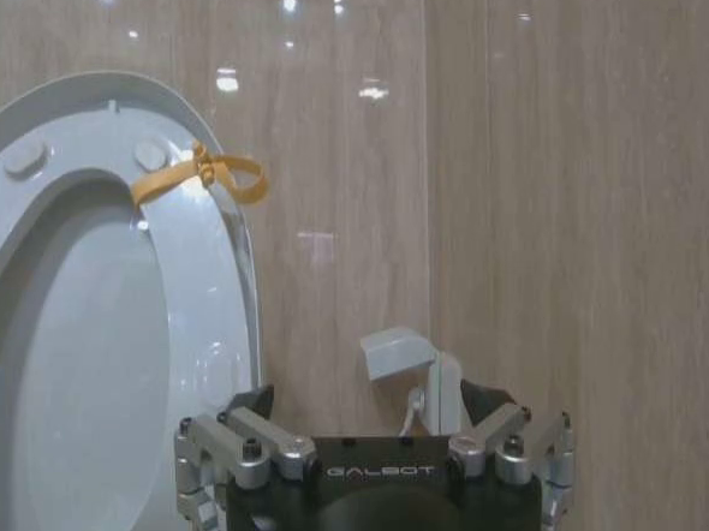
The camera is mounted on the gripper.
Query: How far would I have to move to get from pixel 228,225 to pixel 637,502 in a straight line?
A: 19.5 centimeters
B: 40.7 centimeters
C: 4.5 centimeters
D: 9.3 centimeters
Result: B
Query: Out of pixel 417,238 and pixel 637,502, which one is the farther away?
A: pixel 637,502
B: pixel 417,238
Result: B
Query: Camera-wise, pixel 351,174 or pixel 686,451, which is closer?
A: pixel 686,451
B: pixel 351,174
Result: A
